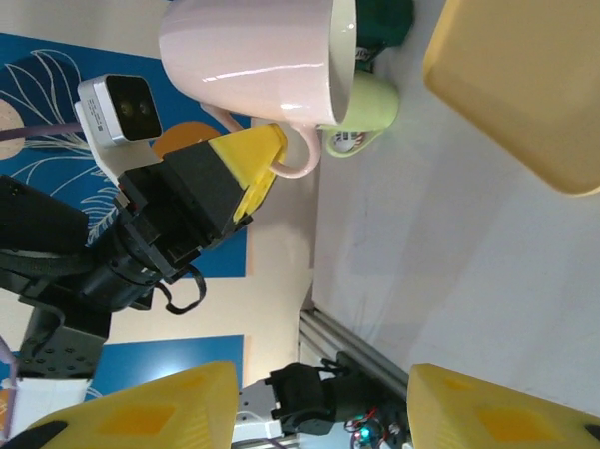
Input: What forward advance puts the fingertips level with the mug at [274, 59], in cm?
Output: 15.4
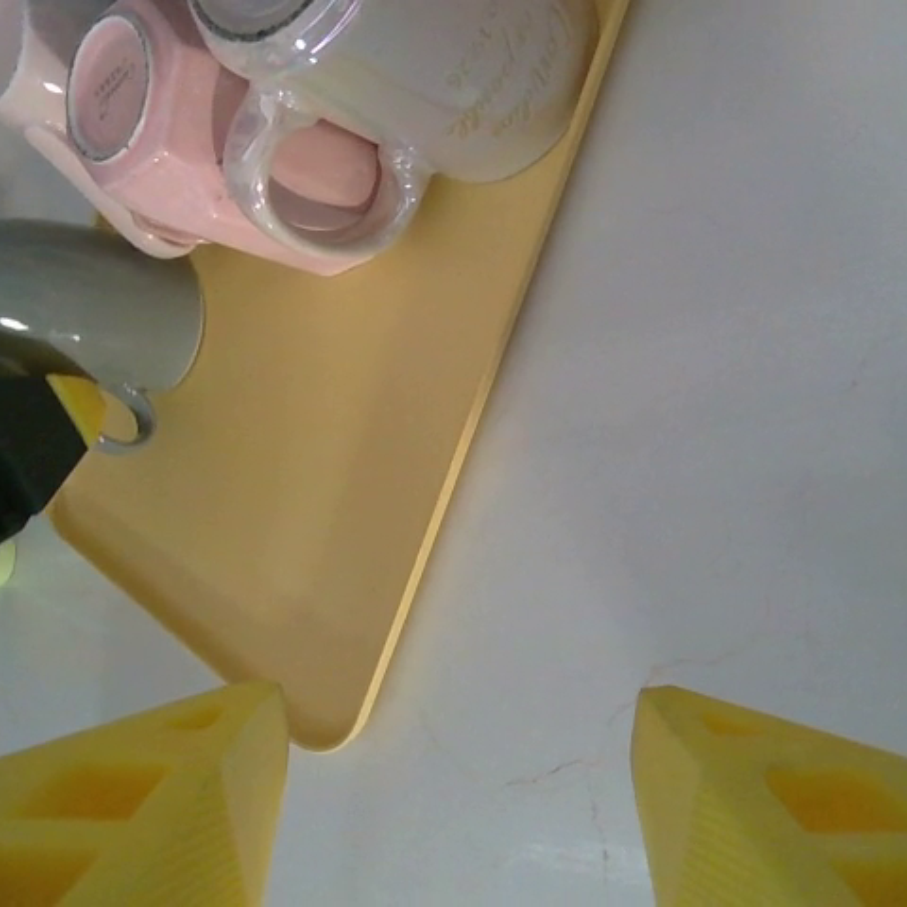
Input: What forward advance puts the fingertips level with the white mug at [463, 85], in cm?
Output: 18.3
